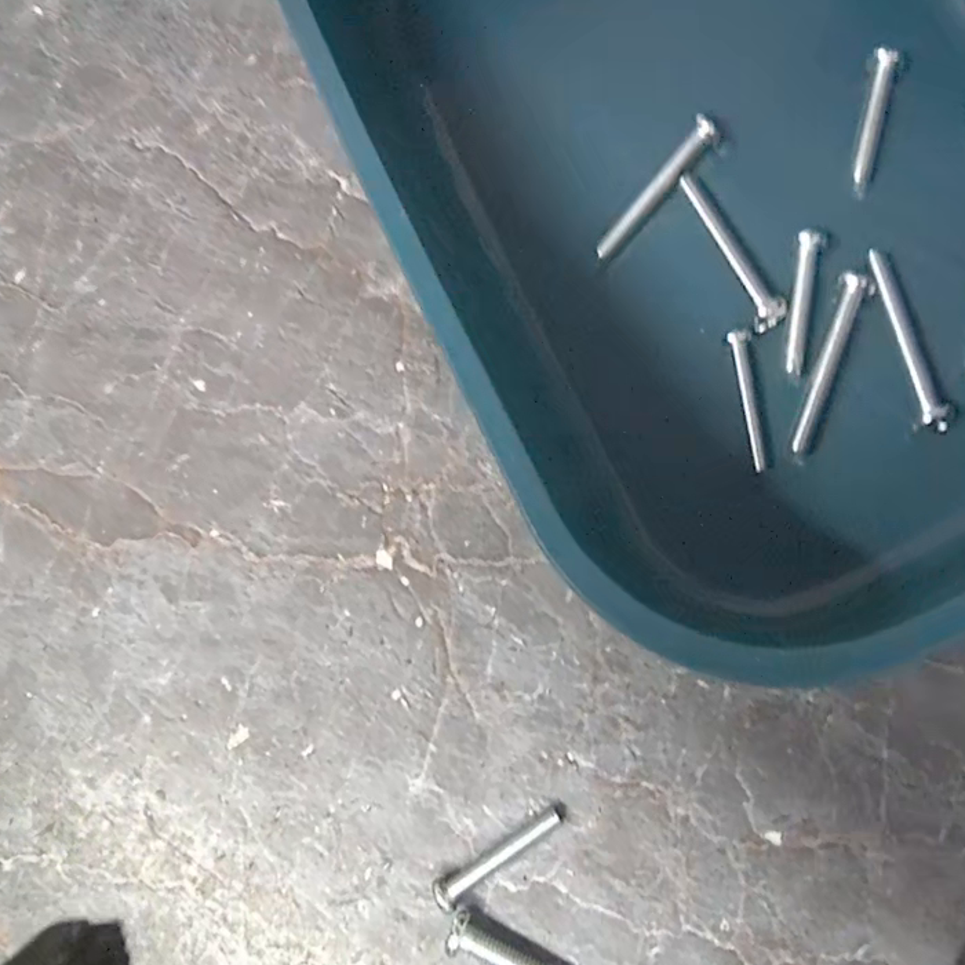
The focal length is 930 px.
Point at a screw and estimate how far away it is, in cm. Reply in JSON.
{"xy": [706, 130], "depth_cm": 24.3}
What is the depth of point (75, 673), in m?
0.245
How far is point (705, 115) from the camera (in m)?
0.248
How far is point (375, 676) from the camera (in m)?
0.231
